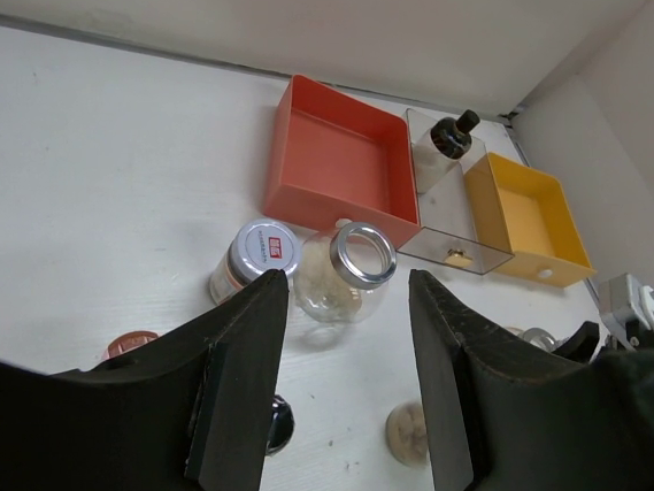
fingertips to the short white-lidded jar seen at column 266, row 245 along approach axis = 15.6 cm
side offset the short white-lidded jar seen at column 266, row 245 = Left by 8.1 cm
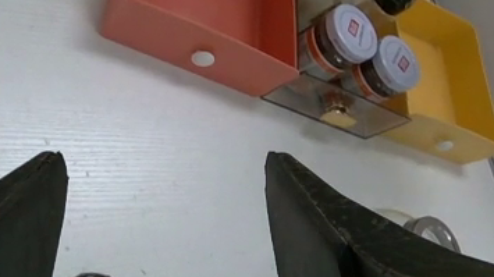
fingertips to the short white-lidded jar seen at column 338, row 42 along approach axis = 29.5 cm
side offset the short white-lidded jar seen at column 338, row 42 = Right by 15.5 cm
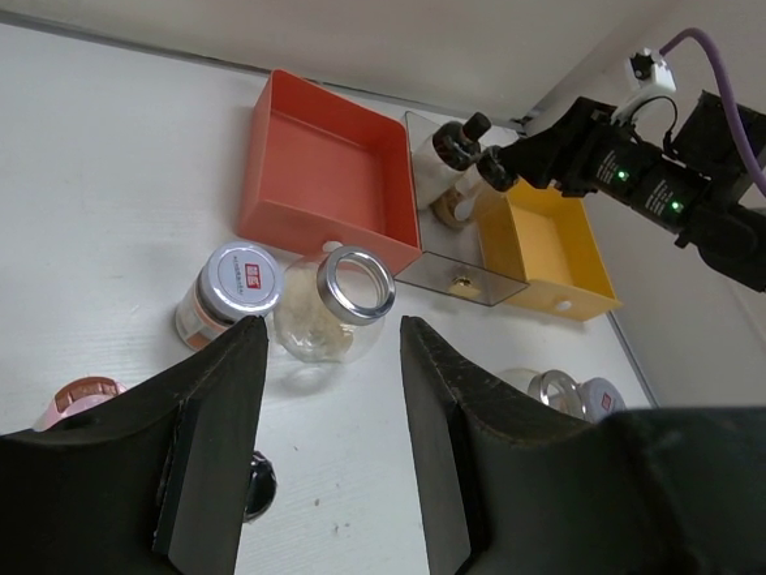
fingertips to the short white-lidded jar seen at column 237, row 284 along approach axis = 14.4 cm
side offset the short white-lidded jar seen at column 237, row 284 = Left by 7.8 cm
